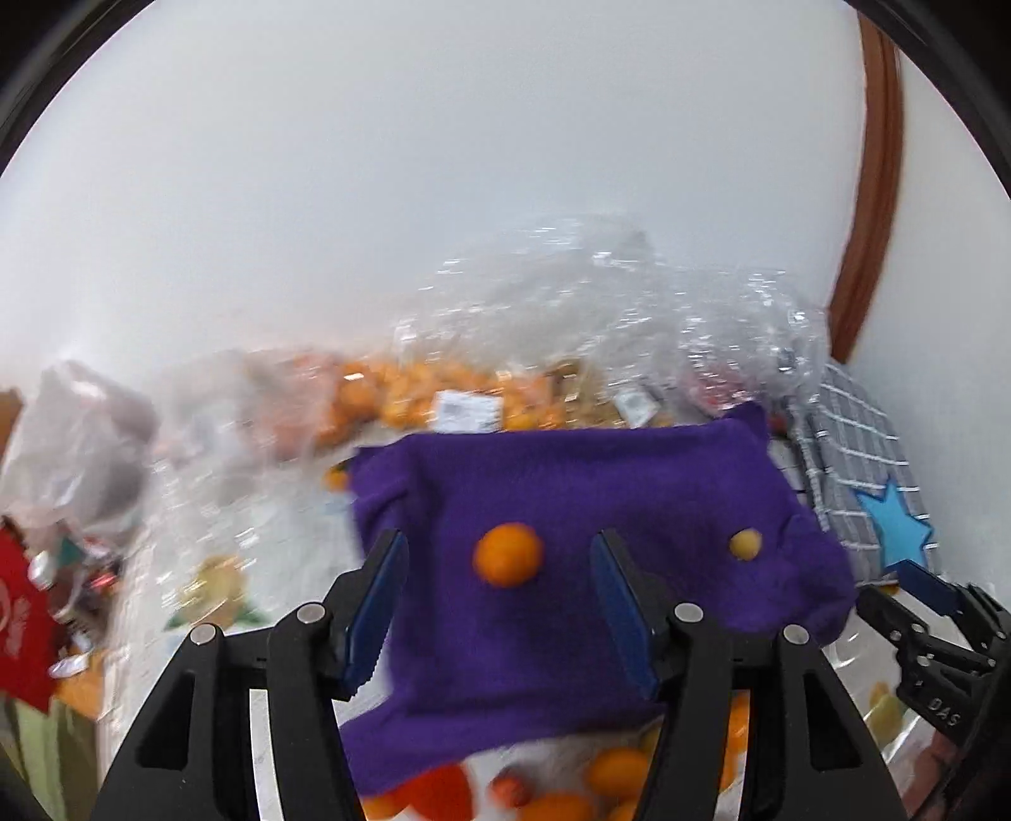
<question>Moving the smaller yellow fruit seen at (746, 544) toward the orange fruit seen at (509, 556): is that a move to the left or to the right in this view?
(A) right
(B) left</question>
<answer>B</answer>
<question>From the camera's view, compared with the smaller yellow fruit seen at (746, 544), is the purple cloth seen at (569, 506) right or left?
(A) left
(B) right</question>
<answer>A</answer>
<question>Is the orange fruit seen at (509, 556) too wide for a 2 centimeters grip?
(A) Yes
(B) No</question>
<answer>A</answer>
